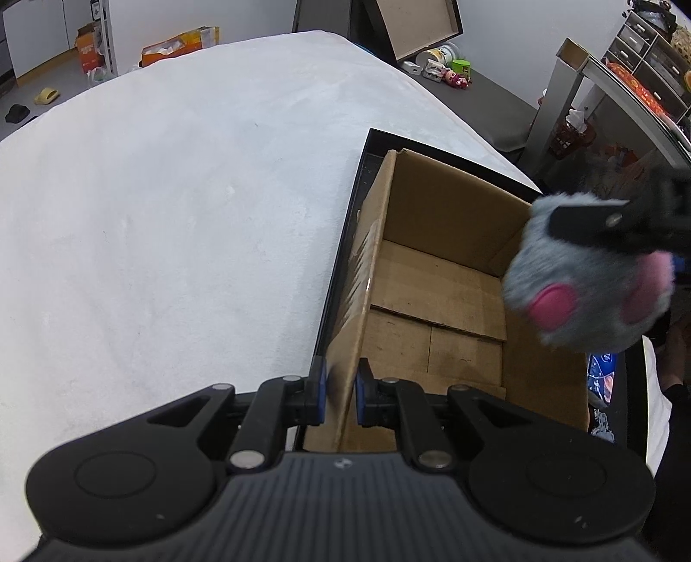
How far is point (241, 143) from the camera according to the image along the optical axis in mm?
308

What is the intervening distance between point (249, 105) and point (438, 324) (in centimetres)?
33.8

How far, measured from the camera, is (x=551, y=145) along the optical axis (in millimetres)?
500

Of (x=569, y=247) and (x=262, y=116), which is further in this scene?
(x=262, y=116)

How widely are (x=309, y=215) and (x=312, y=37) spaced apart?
1.583 ft

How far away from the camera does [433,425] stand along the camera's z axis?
72 millimetres

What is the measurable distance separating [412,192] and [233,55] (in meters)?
0.44

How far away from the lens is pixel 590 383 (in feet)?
0.77

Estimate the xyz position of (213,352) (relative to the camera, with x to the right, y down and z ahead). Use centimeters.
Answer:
(-8.7, 4.3, 20.4)

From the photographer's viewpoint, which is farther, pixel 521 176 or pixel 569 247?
pixel 521 176

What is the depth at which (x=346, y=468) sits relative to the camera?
0.06m

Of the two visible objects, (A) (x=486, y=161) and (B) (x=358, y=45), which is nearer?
(A) (x=486, y=161)

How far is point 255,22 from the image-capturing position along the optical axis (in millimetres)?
1042

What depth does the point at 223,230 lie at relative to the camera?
0.826 feet

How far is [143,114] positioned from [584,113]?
2.920 ft

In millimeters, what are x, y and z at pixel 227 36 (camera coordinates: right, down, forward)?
(-497, -1106, 1019)

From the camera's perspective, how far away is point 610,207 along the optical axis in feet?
0.27

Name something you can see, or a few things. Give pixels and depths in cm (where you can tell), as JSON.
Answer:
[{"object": "white bed cover", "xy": [173, 216], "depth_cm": 24.9}, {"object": "black tray", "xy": [342, 259]}, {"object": "open cardboard box", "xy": [436, 298], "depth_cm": 24.8}, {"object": "plush toy", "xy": [587, 285], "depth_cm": 9.5}]
